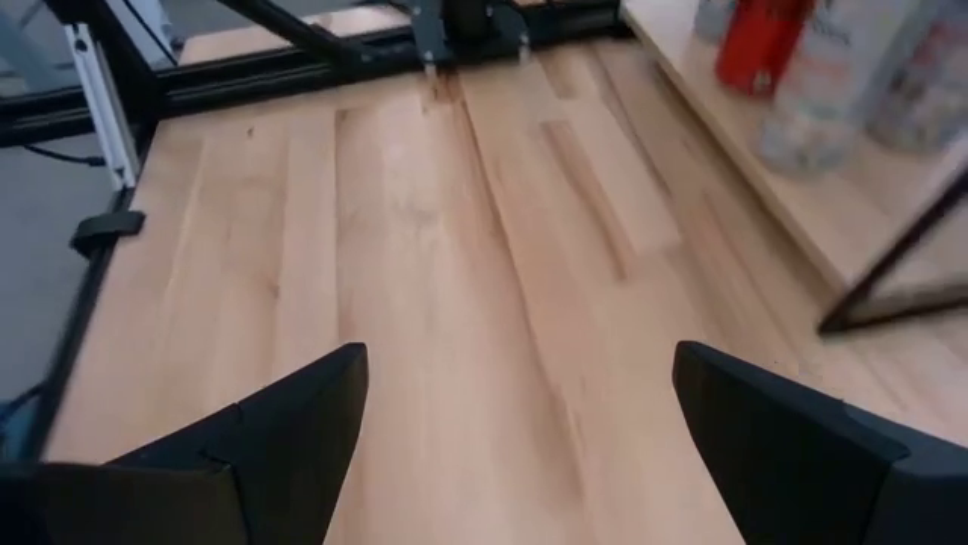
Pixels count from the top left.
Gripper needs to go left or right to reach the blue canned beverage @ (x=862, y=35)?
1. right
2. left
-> 1
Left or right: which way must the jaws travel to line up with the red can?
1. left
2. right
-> 2
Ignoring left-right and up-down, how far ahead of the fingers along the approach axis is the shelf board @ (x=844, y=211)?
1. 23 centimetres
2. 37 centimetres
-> 1
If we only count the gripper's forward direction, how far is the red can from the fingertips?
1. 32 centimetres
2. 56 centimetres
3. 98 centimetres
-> 1
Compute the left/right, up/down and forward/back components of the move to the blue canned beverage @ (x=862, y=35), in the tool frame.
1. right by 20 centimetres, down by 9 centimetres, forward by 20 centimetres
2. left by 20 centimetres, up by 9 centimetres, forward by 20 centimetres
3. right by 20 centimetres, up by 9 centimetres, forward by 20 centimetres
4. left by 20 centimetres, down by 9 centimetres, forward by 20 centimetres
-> 3
